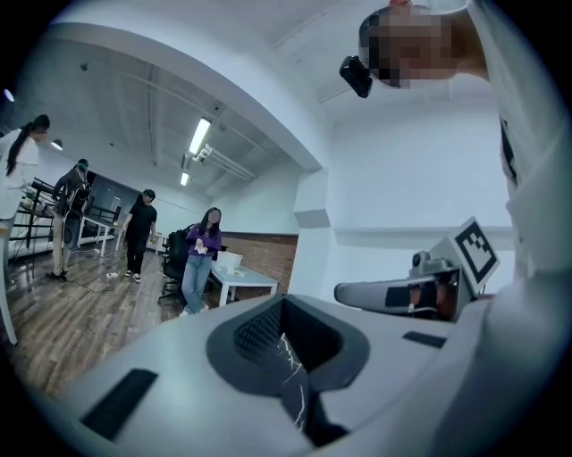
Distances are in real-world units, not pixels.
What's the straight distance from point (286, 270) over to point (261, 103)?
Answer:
1.82 meters
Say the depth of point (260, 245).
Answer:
2.35 meters
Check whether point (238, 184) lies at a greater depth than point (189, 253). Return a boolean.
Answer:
true
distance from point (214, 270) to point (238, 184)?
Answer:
2.84 meters
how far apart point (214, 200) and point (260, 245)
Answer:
4.08 meters
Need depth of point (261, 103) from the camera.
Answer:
0.79 meters
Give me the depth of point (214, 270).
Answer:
1.57 meters
